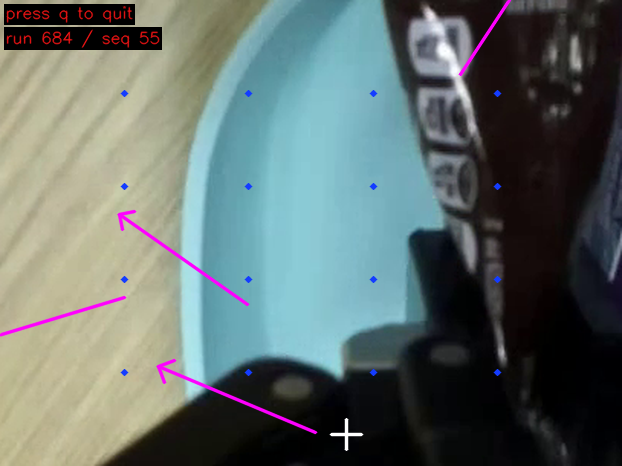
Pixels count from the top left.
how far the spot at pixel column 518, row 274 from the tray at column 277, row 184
The Euclidean distance from the spot at pixel column 518, row 274 to the tray at column 277, row 184 measures 10.2 centimetres.
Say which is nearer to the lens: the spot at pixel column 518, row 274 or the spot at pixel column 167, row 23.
Of the spot at pixel column 518, row 274 and the spot at pixel column 167, row 23, the lower depth value goes to the spot at pixel column 518, row 274.
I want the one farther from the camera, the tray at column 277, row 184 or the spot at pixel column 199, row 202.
In terms of distance to the camera, between the tray at column 277, row 184 and the spot at pixel column 199, row 202 the larger belongs to the tray at column 277, row 184.
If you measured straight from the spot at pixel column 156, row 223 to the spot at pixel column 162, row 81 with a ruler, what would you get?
The real-world distance between the spot at pixel column 156, row 223 and the spot at pixel column 162, row 81 is approximately 3.3 centimetres.
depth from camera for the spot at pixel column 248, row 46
Judging by eye, the spot at pixel column 248, row 46 is 18.3 centimetres from the camera.
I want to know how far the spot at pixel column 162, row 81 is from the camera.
Along the camera's viewing axis, the spot at pixel column 162, row 81 is 22.0 centimetres out.
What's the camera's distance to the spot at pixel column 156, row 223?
The distance from the camera to the spot at pixel column 156, row 223 is 23.7 centimetres.
